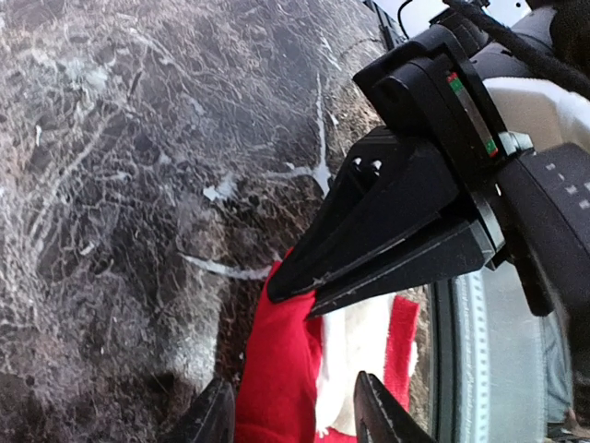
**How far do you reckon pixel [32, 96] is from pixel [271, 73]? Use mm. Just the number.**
144

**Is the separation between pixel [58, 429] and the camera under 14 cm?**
Yes.

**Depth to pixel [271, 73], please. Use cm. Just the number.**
19.2

